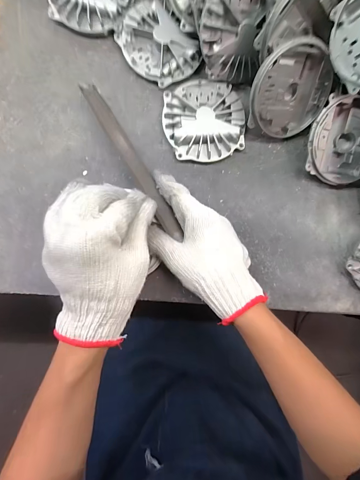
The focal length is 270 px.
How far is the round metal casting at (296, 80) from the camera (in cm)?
33.8
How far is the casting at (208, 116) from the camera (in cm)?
35.7
